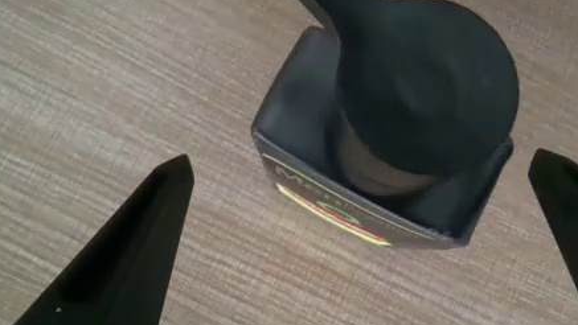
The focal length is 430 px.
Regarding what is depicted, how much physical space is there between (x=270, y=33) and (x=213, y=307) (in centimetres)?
13.5

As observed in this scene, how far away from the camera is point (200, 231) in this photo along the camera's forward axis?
203 millimetres

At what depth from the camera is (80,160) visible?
8.28 inches

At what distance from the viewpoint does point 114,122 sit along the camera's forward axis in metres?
0.214

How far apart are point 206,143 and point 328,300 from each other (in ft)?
0.307

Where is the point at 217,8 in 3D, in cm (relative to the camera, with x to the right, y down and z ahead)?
(-3.5, -7.7, 22.5)

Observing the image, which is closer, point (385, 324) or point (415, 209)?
point (415, 209)

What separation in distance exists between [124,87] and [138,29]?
3.0cm

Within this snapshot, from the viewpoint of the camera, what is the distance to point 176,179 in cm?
11.1

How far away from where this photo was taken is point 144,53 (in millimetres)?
220

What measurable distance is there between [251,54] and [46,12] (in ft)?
0.331

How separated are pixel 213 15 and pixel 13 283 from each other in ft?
0.510

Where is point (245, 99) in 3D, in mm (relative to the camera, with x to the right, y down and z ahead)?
(-20, -30, 216)

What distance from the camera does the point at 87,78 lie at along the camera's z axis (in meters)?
0.218

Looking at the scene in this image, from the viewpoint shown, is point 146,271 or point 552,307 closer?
point 146,271

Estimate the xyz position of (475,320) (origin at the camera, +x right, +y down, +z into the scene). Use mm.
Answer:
(88, 75, 193)

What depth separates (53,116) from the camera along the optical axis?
0.214 meters

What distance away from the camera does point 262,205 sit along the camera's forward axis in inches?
8.08

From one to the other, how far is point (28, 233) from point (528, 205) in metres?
0.236

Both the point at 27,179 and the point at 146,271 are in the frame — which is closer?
the point at 146,271

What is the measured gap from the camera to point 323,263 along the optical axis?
0.199 m
